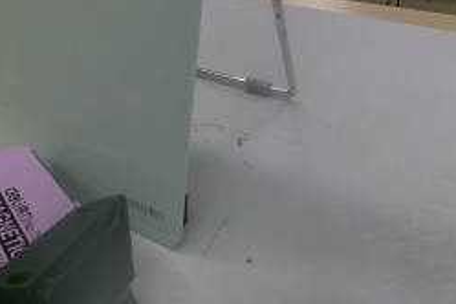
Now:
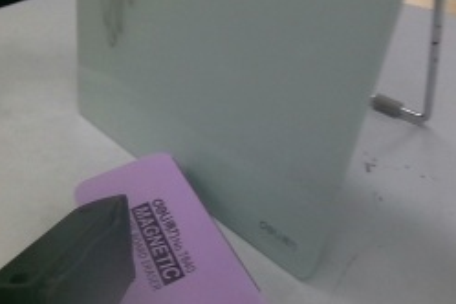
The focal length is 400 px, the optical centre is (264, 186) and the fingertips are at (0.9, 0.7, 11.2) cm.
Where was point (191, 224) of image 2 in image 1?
[45, 205]
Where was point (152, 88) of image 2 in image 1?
[4, 84]
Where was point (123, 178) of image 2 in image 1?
out of view
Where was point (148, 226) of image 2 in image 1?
out of view
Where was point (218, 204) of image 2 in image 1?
[80, 186]
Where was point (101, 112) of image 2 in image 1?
out of view
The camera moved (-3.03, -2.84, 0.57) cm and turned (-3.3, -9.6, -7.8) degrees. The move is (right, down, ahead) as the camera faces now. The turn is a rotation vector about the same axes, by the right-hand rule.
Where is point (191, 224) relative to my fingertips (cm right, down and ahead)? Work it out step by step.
Match in image 1: (45, 205)
Lens distortion: small
Corrected for the turn = (45, 205) rotated by (3.3, 9.6, 7.8) degrees = (126, 158)
Parallax in y = 158 - 224 = -66 px
Pixels from centre = 158 - 186 = -28 px
Depth = (focal length * move down - pixels from centre * move ahead) / parallax = (400 * (-2.84) - (-28) * 0.57) / (-66) = (-1136 - (-15.96)) / (-66) = -1120.04 / (-66) = 17.0 cm
Right of the camera = (x - centre x) * depth / focal length = (191 - 264) * 17.0 / 400 = -3.1 cm
Down from the camera = (y - centre y) * depth / focal length = (224 - 186) * 17.0 / 400 = 1.6 cm
From the fingertips = (right, down, depth) - fingertips = (-3.1, 1.6, 17.0) - (0.9, 0.7, 11.2) = (-4.0, 0.9, 5.8) cm
If I closed now, would that point be between the fingertips? no
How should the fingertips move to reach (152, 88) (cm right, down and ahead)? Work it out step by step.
Match in image 1: (4, 84)
Lens distortion: small
Corrected for the turn = (4, 84) rotated by (3.3, 9.6, 7.8) degrees = (103, 41)
Parallax in x = 103 - 152 = -49 px
Pixels from centre = 103 - 264 = -161 px
Depth = (focal length * move right - pixels from centre * move ahead) / parallax = (400 * (-3.03) - (-161) * 0.57) / (-49) = (-1212 - (-91.77)) / (-49) = -1120.23 / (-49) = 22.9 cm
Right of the camera = (x - centre x) * depth / focal length = (152 - 264) * 22.9 / 400 = -6.4 cm
Down from the camera = (y - centre y) * depth / focal length = (88 - 186) * 22.9 / 400 = -5.6 cm
From the fingertips = (right, down, depth) - fingertips = (-6.4, -5.6, 22.9) - (0.9, 0.7, 11.2) = (-7.3, -6.3, 11.7) cm
If I closed now, would that point be between the fingertips? no
